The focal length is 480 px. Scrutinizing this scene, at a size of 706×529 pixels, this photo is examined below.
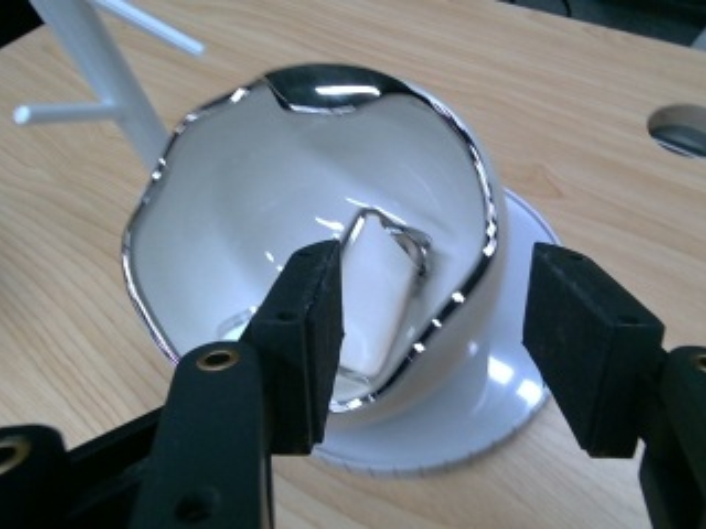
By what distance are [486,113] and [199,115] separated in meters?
0.199

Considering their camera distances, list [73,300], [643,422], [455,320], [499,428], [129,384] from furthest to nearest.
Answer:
1. [73,300]
2. [129,384]
3. [499,428]
4. [455,320]
5. [643,422]

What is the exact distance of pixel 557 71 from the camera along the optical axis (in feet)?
1.068

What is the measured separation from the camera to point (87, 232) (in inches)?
12.22

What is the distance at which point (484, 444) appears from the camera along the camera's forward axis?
0.185 metres

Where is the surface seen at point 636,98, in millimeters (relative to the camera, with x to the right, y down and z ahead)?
(187, -110, 299)

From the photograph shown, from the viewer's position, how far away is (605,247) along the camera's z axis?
240mm

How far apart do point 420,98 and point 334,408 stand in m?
0.104

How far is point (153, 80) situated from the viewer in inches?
15.65

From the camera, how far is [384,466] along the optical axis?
0.188 m

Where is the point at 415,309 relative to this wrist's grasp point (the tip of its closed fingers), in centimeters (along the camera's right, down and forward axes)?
(0.7, 1.2, 8.4)

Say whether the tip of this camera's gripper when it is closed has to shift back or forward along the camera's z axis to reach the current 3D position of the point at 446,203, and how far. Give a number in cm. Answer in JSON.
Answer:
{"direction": "forward", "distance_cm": 7.2}

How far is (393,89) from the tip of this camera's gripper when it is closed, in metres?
0.079

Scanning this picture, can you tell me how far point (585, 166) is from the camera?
274 millimetres

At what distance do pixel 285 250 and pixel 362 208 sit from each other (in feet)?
0.133

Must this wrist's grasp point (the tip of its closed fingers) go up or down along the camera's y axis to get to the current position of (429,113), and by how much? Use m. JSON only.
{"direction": "up", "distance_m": 0.057}

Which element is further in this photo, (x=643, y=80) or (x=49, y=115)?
(x=643, y=80)

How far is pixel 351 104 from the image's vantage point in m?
0.156

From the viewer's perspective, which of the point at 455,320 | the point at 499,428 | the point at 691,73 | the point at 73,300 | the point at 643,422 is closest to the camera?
the point at 643,422

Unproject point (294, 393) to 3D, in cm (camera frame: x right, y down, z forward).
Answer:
(-0.9, 2.1, 7.8)

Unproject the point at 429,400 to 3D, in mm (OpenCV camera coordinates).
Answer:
(32, 57, 199)

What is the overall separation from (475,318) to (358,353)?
0.168 feet

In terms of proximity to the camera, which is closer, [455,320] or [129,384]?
[455,320]

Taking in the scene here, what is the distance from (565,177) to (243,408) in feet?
0.855

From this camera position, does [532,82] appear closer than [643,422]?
No

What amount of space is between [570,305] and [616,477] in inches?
5.64

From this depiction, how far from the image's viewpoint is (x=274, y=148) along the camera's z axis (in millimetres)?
204
